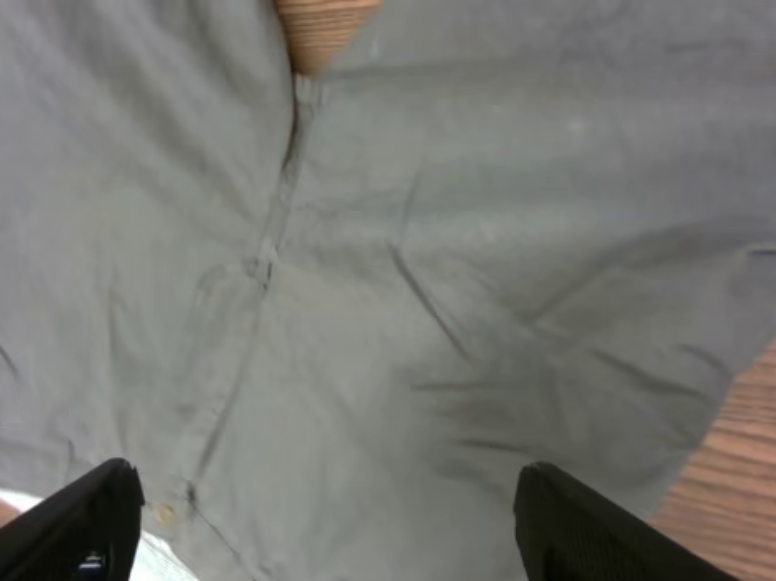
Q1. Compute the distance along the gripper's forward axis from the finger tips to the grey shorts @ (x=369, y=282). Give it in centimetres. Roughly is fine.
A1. 22 centimetres

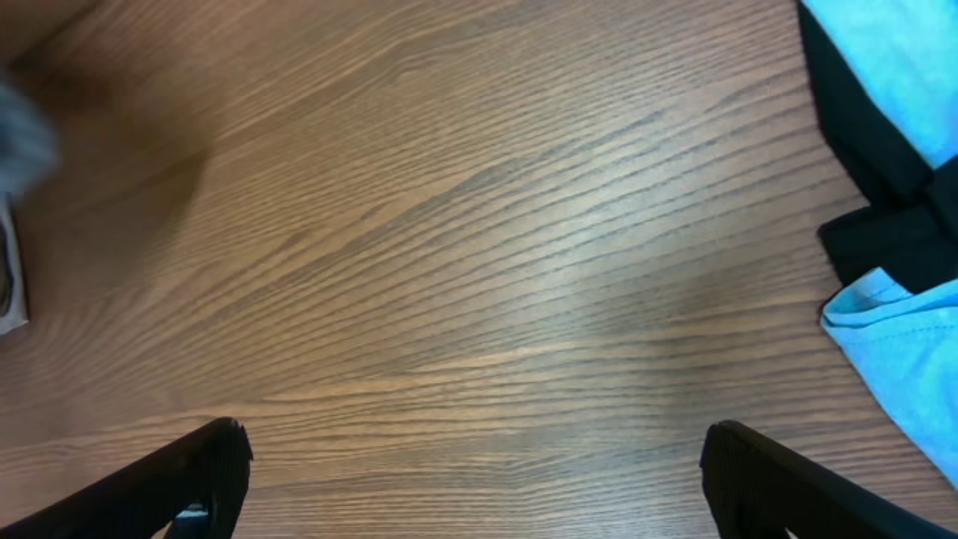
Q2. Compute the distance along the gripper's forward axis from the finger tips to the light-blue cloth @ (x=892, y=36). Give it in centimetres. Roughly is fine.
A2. 19 centimetres

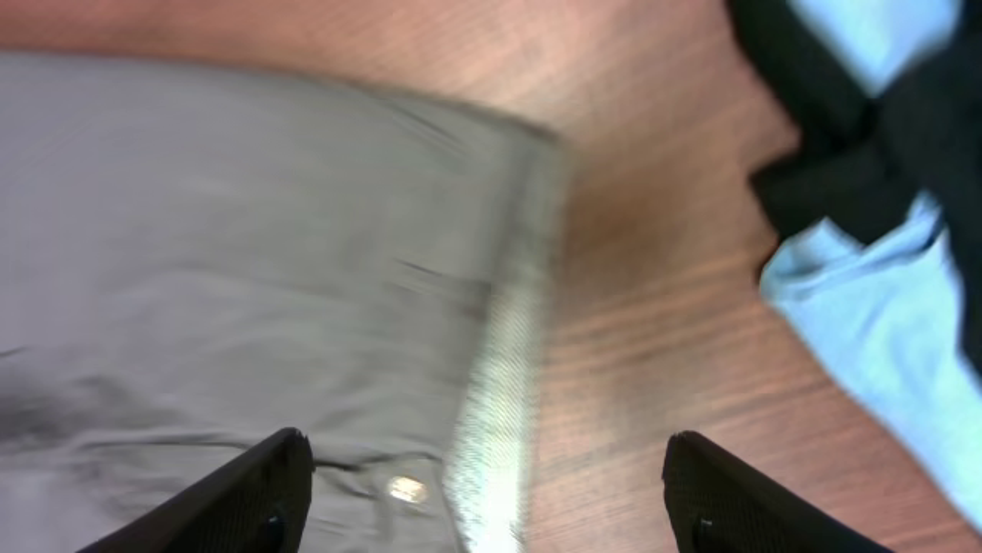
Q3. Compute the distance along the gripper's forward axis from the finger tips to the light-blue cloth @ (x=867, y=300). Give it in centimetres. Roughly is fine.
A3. 10 centimetres

